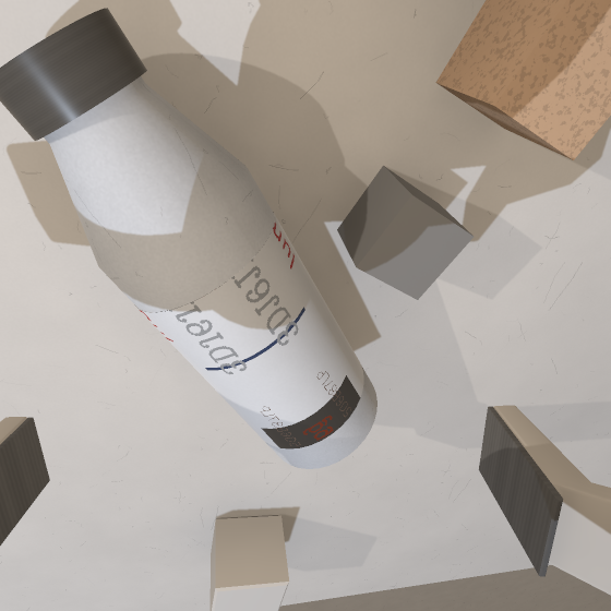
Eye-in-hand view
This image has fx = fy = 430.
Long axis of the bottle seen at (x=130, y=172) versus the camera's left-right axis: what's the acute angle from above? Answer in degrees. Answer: 64 degrees
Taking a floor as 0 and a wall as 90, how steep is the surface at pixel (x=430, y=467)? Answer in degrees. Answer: 0 degrees
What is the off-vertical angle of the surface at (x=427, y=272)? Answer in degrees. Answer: 90 degrees
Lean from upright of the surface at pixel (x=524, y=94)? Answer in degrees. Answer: 90 degrees
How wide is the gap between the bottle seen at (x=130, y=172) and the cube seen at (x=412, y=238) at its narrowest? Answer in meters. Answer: 0.014m
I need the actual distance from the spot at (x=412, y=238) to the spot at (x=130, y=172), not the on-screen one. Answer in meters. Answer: 0.080m
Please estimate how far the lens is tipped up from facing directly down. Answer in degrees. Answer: 37 degrees
